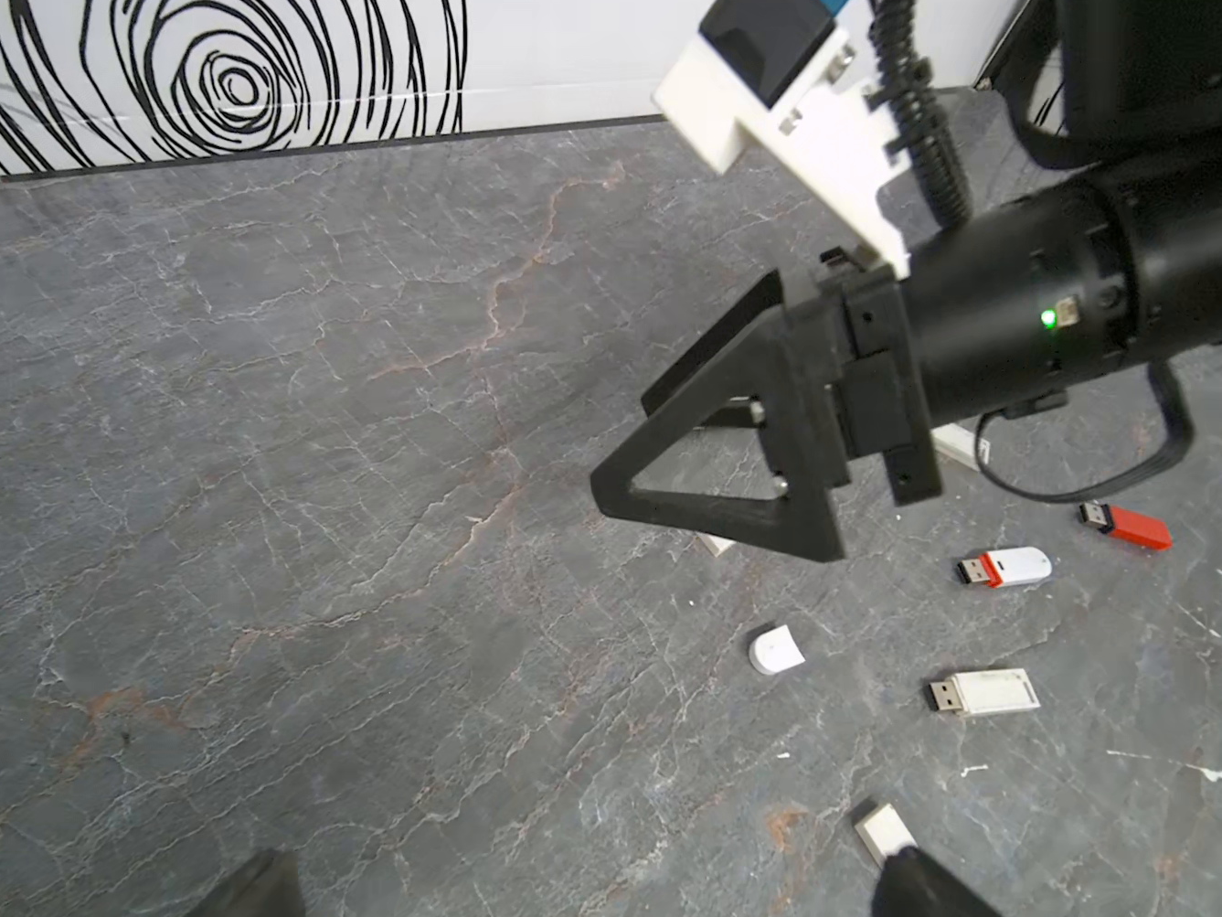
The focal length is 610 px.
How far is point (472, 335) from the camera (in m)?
0.338
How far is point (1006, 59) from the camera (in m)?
0.665
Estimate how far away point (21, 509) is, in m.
0.246
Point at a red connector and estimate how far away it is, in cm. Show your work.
Position in the image: (1123, 524)
Opposite edges: (1080, 510), (1172, 539)
Size in pixels = √((1172 − 1080)² + (539 − 510)²) = 96 px
Physical size ≈ 5.7 cm
Depth = focal length × physical size ÷ size in pixels = 610 × 5.7 ÷ 96 = 36.2 cm
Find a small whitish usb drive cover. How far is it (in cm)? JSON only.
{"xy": [1007, 565], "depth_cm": 32.6}
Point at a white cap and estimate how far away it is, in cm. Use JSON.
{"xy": [776, 653], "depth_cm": 27.6}
